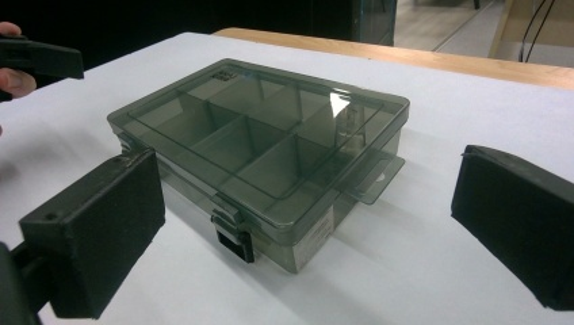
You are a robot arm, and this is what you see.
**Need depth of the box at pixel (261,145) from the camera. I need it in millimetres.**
190

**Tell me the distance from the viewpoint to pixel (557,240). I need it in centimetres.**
6.2

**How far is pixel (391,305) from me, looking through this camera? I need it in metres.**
0.145

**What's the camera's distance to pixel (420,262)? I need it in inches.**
6.3

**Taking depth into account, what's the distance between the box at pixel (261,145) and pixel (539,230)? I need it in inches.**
5.8

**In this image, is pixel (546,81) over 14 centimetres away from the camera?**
Yes.

